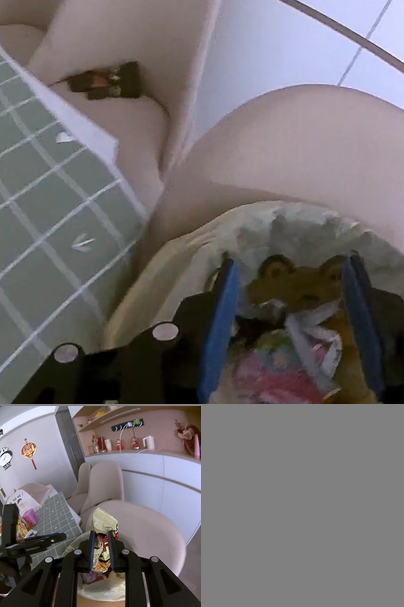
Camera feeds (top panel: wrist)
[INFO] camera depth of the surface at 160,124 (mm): 825
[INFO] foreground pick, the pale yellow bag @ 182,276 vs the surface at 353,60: pale yellow bag @ 182,276
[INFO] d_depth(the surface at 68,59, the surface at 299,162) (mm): 561
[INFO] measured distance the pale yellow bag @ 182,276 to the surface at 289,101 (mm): 146
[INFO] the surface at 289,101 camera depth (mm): 237
